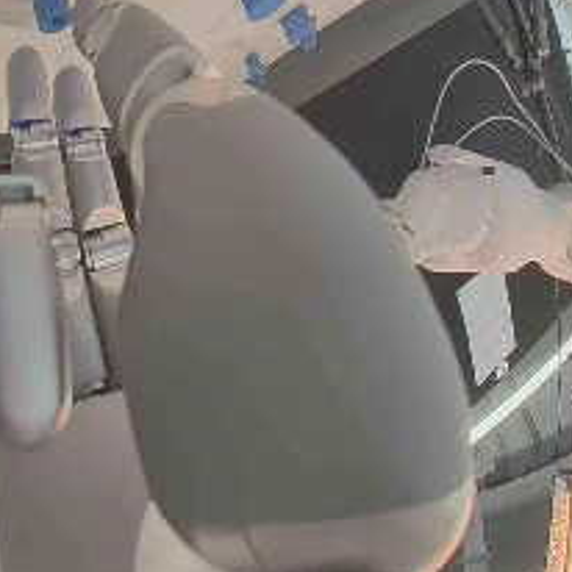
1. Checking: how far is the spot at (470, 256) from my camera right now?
399 mm
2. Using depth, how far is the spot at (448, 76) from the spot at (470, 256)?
471 mm
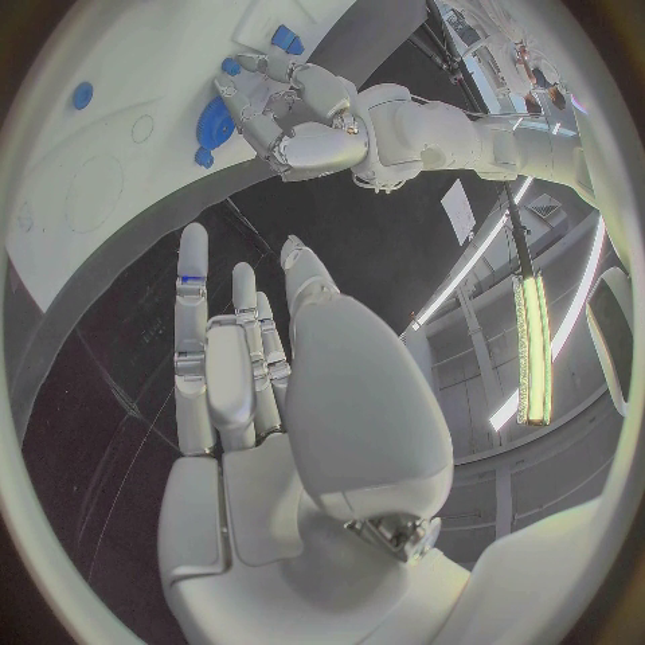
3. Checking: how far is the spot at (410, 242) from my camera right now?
959 mm
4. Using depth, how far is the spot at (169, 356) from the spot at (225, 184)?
540 mm
